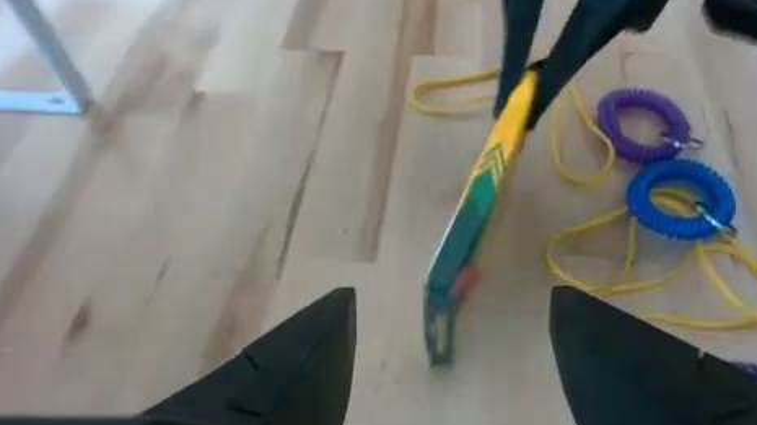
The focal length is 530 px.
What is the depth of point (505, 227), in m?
0.253
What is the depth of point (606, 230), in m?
0.251
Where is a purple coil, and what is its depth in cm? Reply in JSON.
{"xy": [629, 100], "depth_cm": 29.5}
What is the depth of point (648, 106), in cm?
29.4
